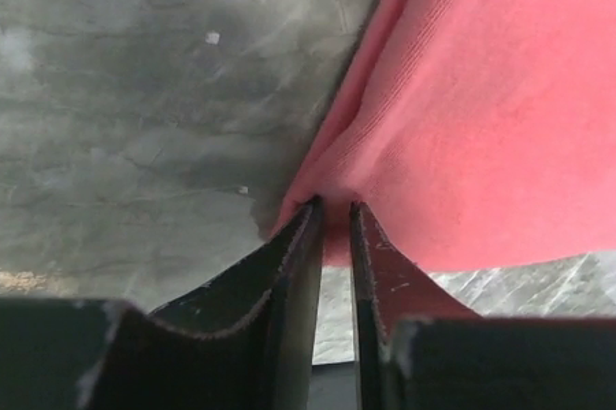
Is the red cloth located at (571, 77) less than 3 centimeters from the gripper's fingertips? True or false?
False.
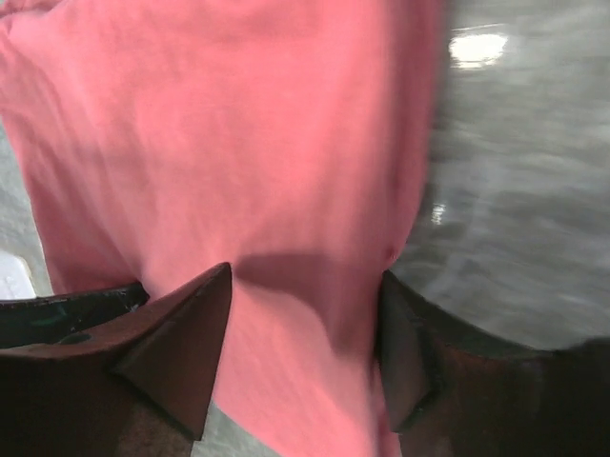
Is the red cloth located at (189, 135) less than 4 centimeters from the gripper's fingertips? True or false?
False.
